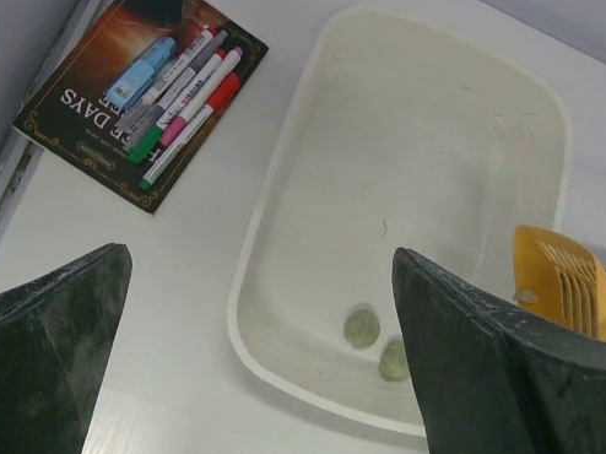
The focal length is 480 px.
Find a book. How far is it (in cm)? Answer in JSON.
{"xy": [155, 26], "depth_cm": 46.5}
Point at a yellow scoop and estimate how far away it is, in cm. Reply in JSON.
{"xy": [564, 286], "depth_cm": 32.2}
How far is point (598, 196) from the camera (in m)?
0.558
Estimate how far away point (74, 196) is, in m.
0.442
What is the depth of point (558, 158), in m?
0.472
